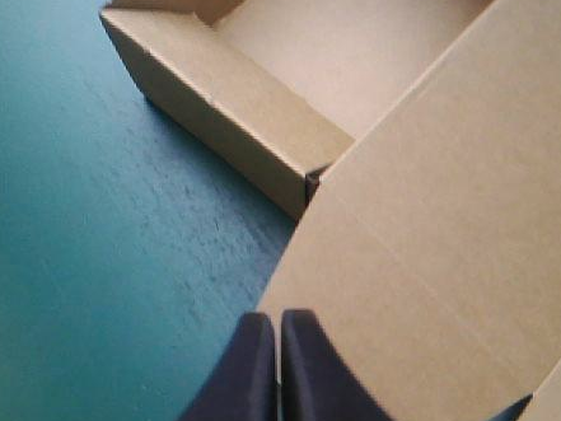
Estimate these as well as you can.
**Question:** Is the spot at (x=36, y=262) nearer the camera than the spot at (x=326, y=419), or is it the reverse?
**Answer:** spot at (x=326, y=419)

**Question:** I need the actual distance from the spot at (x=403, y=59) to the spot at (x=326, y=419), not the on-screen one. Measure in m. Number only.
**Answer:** 0.461

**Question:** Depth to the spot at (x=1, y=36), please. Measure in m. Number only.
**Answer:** 0.550

